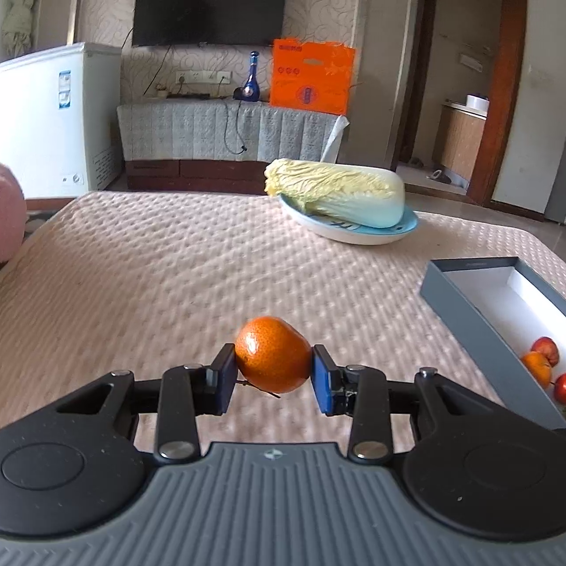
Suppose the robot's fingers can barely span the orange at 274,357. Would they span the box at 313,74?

No

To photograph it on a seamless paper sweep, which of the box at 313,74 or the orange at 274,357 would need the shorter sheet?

The orange

